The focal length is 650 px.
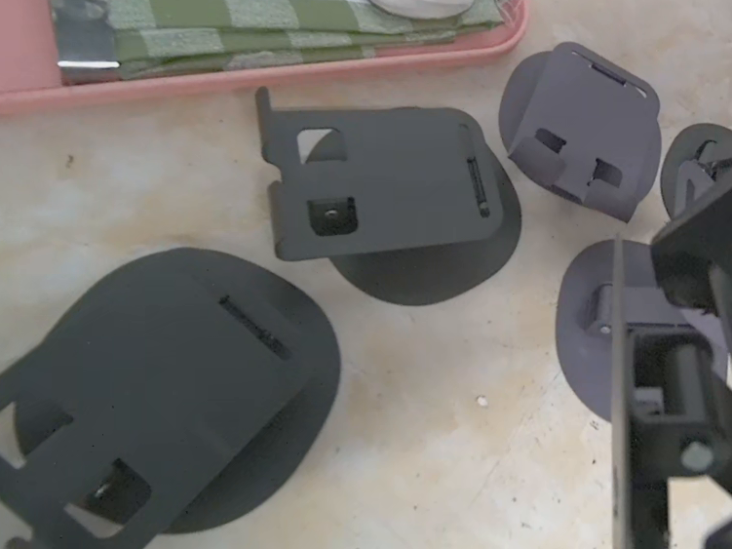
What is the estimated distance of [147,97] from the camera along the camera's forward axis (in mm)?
273

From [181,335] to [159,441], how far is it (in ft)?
0.096

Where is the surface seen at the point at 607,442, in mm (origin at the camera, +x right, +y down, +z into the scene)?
(92, 62, 242)

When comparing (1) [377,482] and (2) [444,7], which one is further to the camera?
(2) [444,7]

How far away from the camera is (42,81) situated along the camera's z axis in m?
0.273

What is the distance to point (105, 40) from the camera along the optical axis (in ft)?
0.849

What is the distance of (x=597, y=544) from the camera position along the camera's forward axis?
228 mm

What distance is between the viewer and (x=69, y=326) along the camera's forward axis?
0.755 ft

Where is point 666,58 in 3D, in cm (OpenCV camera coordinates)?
(16.0, -11.1, 32.5)

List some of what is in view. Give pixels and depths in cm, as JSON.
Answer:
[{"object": "loose dark stands", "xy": [153, 399], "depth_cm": 22.2}, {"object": "purple-grey stands", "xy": [578, 126], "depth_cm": 27.9}]

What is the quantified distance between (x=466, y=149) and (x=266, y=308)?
0.304 ft

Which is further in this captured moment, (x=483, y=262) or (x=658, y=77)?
(x=658, y=77)

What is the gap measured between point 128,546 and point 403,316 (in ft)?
0.327

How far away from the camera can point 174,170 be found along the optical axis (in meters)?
0.267

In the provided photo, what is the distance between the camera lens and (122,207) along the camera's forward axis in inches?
10.26

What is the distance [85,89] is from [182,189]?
0.139 ft

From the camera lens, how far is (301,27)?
28.0 cm

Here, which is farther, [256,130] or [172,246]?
[256,130]
